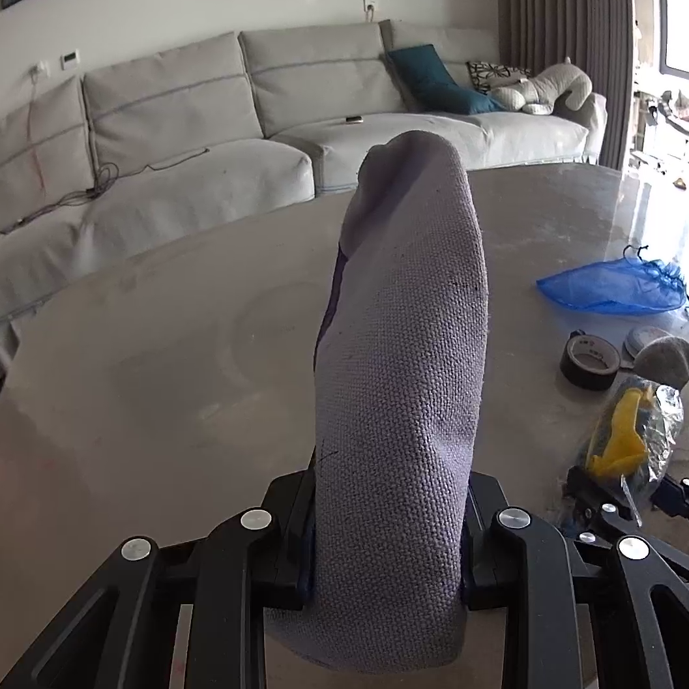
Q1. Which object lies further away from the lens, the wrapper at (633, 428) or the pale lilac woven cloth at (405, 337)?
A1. The wrapper is further away.

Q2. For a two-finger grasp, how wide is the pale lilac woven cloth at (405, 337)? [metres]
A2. The pale lilac woven cloth at (405, 337): about 0.037 metres.

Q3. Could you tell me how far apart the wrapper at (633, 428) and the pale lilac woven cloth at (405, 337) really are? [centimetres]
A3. The distance is about 16.7 centimetres.

